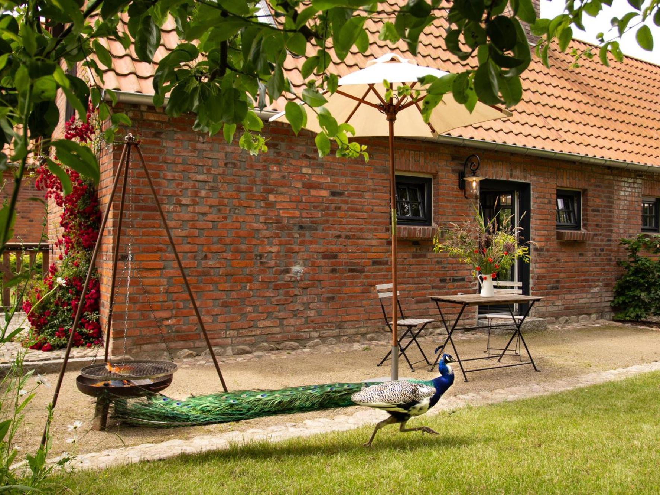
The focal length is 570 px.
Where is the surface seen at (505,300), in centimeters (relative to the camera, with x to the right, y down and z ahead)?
(197, 60, 632)

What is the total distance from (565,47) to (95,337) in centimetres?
624

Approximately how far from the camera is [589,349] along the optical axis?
775 cm

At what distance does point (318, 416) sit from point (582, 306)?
7.47 m

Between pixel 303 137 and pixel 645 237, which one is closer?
pixel 303 137

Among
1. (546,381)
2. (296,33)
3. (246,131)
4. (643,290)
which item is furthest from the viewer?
(643,290)

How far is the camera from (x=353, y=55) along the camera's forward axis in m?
8.79

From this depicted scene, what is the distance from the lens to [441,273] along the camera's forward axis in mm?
8838

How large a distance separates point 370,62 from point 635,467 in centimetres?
396

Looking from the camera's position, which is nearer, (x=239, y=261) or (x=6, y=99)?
(x=6, y=99)

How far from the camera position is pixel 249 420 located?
4566mm

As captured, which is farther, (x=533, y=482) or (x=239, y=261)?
(x=239, y=261)

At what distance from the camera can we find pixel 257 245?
7.27 m

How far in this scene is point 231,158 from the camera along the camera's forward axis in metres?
7.08

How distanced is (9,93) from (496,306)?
9715mm

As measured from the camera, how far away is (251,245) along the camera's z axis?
23.7 feet

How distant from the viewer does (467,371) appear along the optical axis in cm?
627

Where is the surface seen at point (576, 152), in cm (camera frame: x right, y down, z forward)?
(431, -165, 977)

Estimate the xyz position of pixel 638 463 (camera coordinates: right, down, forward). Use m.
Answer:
(1.96, 1.37, 3.56)

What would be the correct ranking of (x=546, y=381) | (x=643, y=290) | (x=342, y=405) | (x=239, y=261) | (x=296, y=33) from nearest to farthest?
(x=296, y=33) < (x=342, y=405) < (x=546, y=381) < (x=239, y=261) < (x=643, y=290)

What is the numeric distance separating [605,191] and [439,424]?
8.05 meters

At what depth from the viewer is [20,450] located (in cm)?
385

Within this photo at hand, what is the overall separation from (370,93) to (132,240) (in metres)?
3.23
